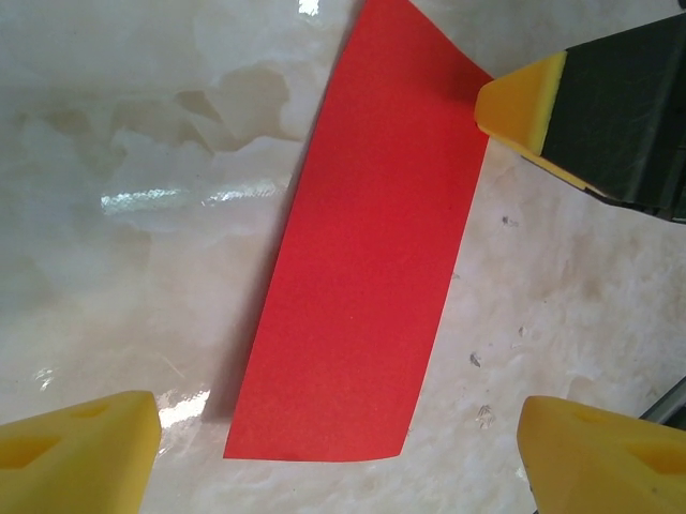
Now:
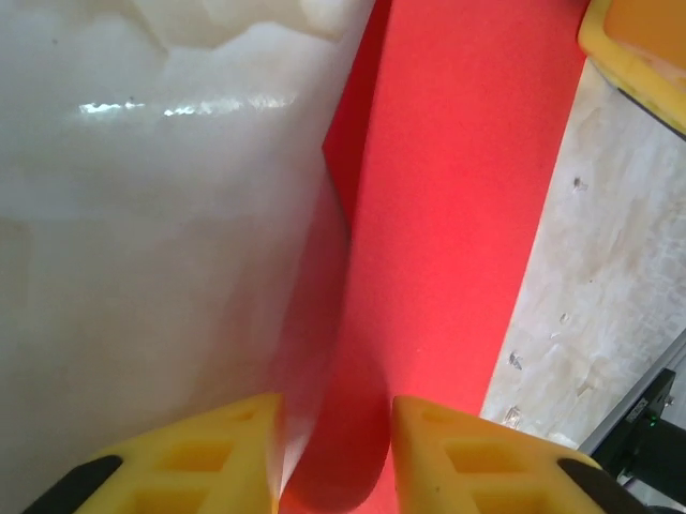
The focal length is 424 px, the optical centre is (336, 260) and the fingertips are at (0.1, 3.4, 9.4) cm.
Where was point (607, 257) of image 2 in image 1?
[558, 282]
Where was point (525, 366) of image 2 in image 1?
[489, 369]
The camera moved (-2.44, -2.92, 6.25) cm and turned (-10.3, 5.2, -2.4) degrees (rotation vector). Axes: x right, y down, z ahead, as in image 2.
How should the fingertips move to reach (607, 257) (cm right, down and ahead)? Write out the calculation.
Match in image 1: (558, 282)
Lens distortion: small
With the camera's turn undone = (558, 282) rotated by (10.3, -5.2, 2.4) degrees = (512, 214)
Disparity in x = 512 − 607 = -95 px
Pixels from centre = 512 − 336 = 176 px
Depth = (focal length × move right − pixels from centre × move ahead) / disparity = (424 × (-2.44) − 176 × 6.25) / (-95) = (-1034.56 − 1100) / (-95) = -2134.56 / (-95) = 22.5 cm
Right of the camera ≈ 14.6 cm
Down from the camera ≈ -0.2 cm
From the fingertips = (right, down, depth) − fingertips = (14.6, -0.2, 22.5) − (0.1, 3.4, 9.4) = (14.5, -3.6, 13.1) cm
Is that point where the fingertips would close? no
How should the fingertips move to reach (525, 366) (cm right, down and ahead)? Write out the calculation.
Match in image 1: (489, 369)
Lens distortion: small
With the camera's turn undone = (489, 369) rotated by (10.3, -5.2, 2.4) degrees = (440, 294)
Disparity in x = 440 − 525 = -85 px
Pixels from centre = 440 − 336 = 104 px
Depth = (focal length × move right − pixels from centre × move ahead) / disparity = (424 × (-2.44) − 104 × 6.25) / (-85) = (-1034.56 − 650) / (-85) = -1684.56 / (-85) = 19.8 cm
Right of the camera = (x − centre x) × depth / focal length = (525 − 336) × 19.8 / 424 = 8.8 cm
Down from the camera = (y − centre y) × depth / focal length = (366 − 260) × 19.8 / 424 = 5.0 cm
From the fingertips = (right, down, depth) − fingertips = (8.8, 5.0, 19.8) − (0.1, 3.4, 9.4) = (8.7, 1.6, 10.4) cm
Is that point where the fingertips would close? no
